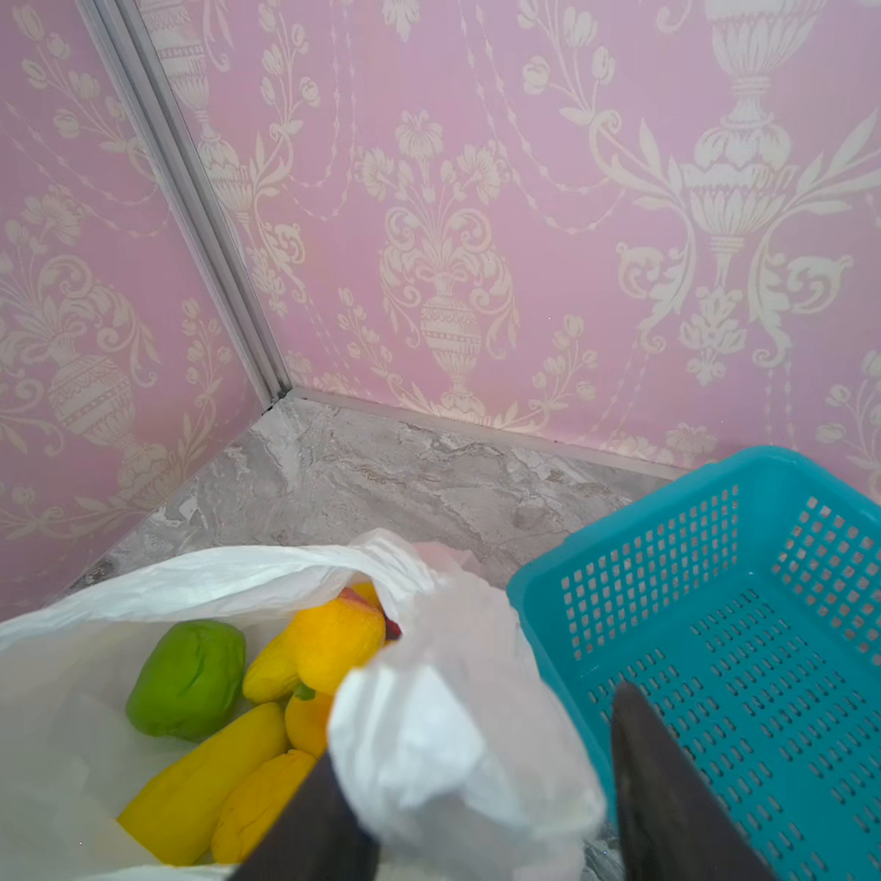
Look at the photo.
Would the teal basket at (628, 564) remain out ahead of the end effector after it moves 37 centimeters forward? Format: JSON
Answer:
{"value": false}
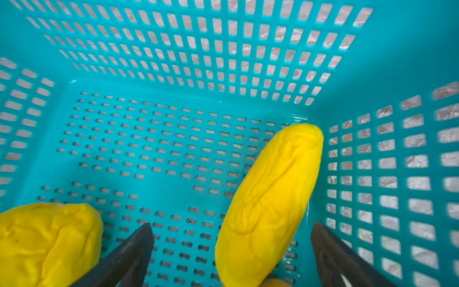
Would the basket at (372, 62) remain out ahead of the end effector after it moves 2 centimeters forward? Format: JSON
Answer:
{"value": true}
